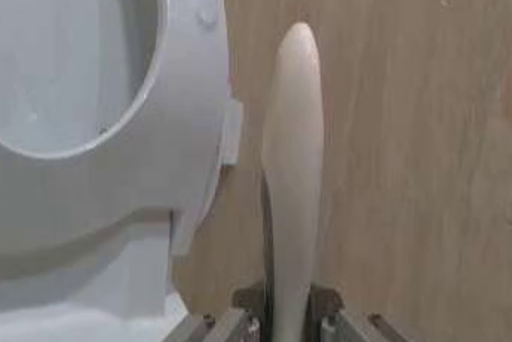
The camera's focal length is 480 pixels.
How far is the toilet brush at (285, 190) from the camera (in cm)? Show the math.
True size ≈ 2.0 cm
Edges: (266, 189), (321, 192)
Apparent size = √((321 − 266)² + (192 − 189)²) = 55 px
Depth = focal length × true size ÷ apparent size = 480 × 2.0 ÷ 55 = 17.5 cm
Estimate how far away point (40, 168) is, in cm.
37.3
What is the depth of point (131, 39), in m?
0.477
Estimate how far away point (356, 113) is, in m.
0.755
